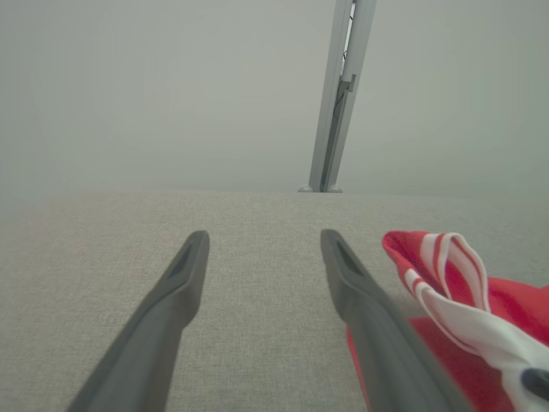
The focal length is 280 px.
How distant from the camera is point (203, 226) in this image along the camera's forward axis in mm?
316

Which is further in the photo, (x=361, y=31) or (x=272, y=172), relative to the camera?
(x=272, y=172)

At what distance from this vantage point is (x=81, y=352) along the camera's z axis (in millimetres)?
180

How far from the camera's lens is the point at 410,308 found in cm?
22.1

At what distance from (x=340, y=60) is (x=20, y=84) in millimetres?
671

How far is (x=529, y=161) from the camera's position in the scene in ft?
2.308

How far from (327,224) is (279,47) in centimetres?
40.7

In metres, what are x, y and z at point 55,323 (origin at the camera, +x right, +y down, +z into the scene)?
(-0.164, 0.088, 0.198)

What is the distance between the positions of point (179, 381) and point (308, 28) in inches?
23.81

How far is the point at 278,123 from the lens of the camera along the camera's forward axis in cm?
63.6

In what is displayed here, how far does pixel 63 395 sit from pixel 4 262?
0.591 ft

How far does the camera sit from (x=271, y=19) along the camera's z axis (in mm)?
537

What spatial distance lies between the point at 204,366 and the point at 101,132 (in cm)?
62.6

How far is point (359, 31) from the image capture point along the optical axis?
0.561m

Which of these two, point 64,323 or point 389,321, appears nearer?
point 389,321

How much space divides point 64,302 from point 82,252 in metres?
0.069

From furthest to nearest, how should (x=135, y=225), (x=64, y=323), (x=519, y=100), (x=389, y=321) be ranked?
1. (x=519, y=100)
2. (x=135, y=225)
3. (x=64, y=323)
4. (x=389, y=321)

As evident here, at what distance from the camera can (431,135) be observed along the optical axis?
2.193 feet

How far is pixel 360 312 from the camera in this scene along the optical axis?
0.071 m

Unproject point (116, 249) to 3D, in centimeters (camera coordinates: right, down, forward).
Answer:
(-15.8, 4.3, 27.5)

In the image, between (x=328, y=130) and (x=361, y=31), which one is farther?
(x=328, y=130)

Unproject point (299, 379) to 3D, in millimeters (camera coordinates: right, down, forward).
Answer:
(16, 111, 173)

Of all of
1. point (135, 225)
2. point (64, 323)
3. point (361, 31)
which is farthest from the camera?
point (361, 31)
